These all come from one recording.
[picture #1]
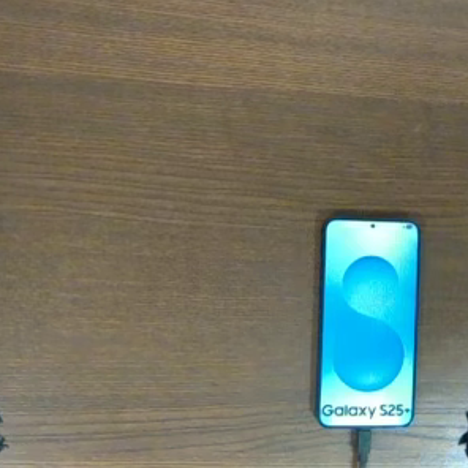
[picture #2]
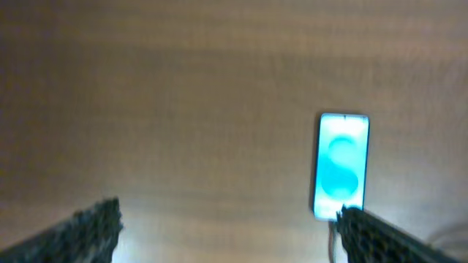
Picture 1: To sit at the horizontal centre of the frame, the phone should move left.
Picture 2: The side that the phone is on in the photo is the right.
